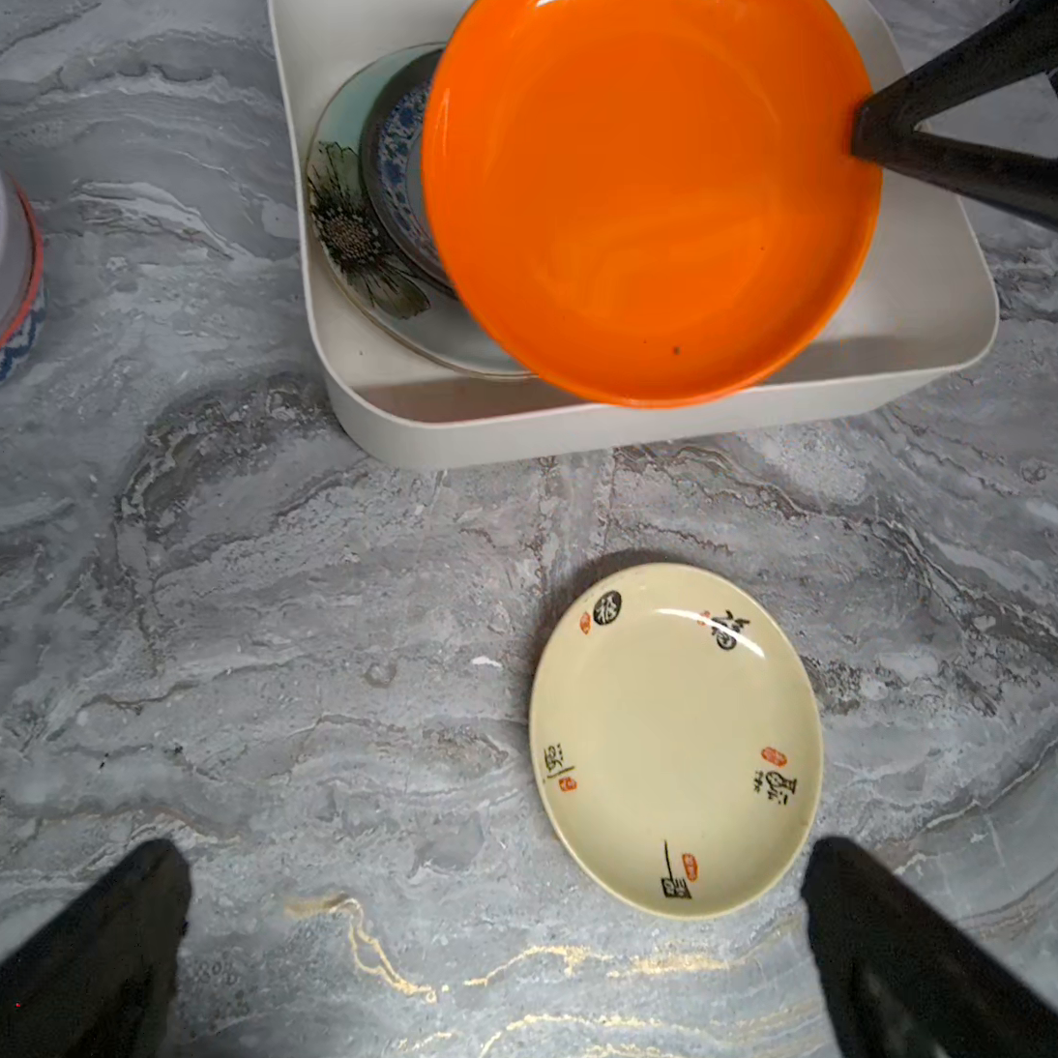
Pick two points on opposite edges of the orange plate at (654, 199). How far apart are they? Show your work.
Real span ≈ 16.2 cm
Edge pixels: (425, 187), (880, 187)
Span in pixels = 880 − 425 = 455 px
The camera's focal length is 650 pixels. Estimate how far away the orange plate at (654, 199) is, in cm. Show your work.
Distance from the camera = focal length × real span / span in pixels = 650 × 16.2 / 455 = 23.1 cm
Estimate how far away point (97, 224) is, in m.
0.338
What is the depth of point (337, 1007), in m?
0.267
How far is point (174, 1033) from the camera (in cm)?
25.3
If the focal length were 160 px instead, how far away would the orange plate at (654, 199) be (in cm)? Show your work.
Distance from the camera = focal length × real span / span in pixels = 160 × 16.2 / 455 = 5.7 cm
